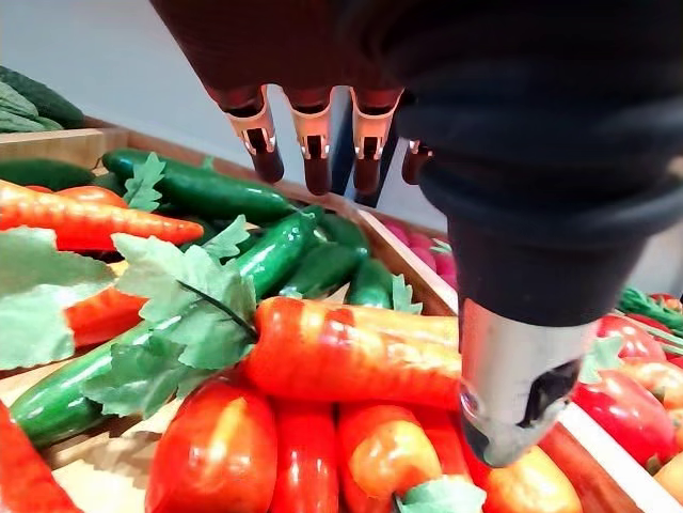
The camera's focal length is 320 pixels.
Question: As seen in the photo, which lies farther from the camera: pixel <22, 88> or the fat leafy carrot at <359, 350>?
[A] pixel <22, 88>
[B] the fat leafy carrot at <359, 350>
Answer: [A] pixel <22, 88>

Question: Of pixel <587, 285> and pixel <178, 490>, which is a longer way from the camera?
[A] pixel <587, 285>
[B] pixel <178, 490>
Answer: [B] pixel <178, 490>

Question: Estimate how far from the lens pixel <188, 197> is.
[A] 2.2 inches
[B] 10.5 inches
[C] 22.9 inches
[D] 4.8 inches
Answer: [B] 10.5 inches

